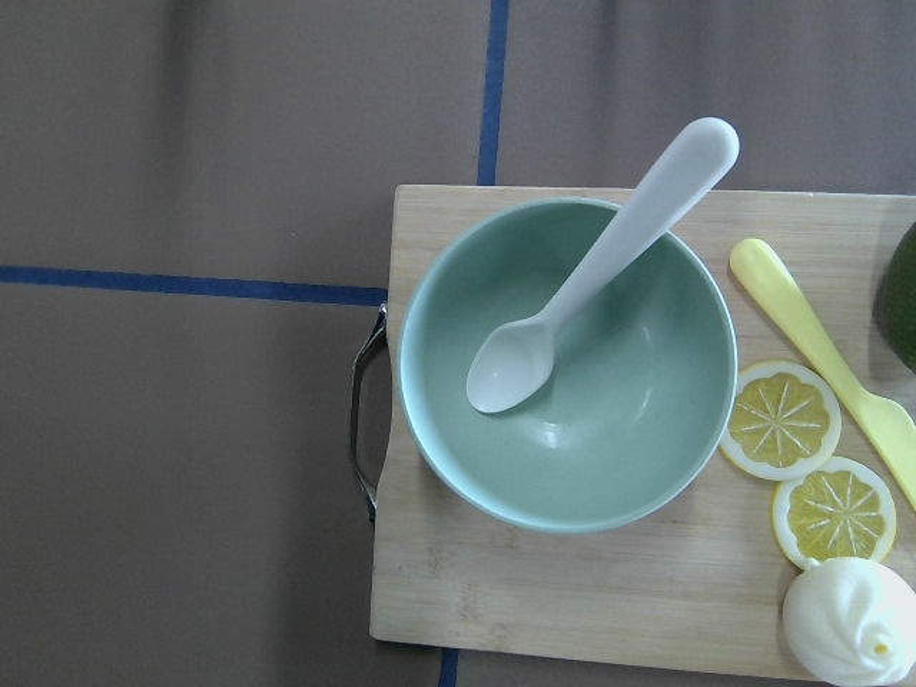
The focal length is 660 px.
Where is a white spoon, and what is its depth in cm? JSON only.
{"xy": [601, 272], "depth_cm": 27.2}
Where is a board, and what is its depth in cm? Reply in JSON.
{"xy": [573, 601], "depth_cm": 33.6}
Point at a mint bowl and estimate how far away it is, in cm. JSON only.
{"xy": [568, 364], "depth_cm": 31.9}
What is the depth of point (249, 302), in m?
0.373
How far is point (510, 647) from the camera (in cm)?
33.7
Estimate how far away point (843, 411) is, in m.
0.327
